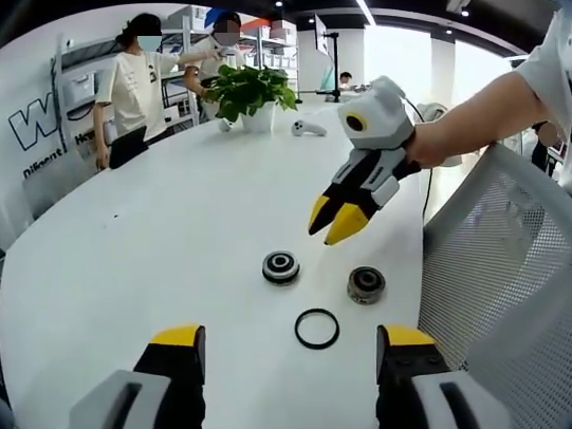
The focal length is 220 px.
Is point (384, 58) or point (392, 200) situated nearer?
point (392, 200)

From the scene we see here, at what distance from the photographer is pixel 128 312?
215mm

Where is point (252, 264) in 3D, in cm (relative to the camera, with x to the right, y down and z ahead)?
(-4.4, 6.4, 28.1)

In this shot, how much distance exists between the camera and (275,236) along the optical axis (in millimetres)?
326

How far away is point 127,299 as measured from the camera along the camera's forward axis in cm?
23.1

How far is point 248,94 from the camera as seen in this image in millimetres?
742

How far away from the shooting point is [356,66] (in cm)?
422.2

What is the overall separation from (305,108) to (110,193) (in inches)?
52.31

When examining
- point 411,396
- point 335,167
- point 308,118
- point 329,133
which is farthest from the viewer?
point 308,118

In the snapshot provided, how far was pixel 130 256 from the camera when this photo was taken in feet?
0.990

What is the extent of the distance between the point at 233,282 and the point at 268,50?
4.598 metres

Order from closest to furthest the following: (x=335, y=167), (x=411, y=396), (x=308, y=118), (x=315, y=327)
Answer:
(x=411, y=396), (x=315, y=327), (x=335, y=167), (x=308, y=118)

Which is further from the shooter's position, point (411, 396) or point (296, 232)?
point (296, 232)

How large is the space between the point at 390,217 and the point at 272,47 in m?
4.568

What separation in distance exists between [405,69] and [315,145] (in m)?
5.037

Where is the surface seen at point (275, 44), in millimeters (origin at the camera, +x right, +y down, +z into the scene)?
(-259, -3211, 3333)

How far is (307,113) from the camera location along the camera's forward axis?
1.228 m

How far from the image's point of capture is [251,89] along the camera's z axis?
73.0cm

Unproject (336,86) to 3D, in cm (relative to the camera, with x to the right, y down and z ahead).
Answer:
(46.3, -124.1, 185.6)

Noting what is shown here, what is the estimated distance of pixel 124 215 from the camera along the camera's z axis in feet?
1.362

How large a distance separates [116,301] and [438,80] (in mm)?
5764

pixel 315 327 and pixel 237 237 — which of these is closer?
pixel 315 327

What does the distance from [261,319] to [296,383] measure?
78 millimetres
